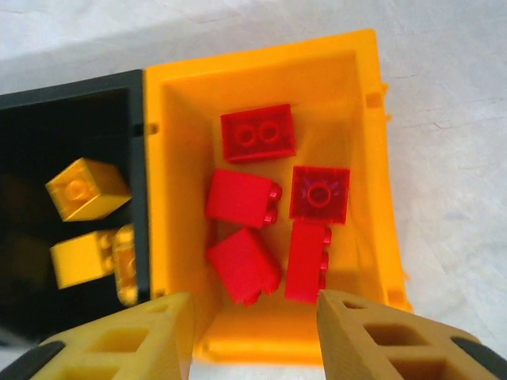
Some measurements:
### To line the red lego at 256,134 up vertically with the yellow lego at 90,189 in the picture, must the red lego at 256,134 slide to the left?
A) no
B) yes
B

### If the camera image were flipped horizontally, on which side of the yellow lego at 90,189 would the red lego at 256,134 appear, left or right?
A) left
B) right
A

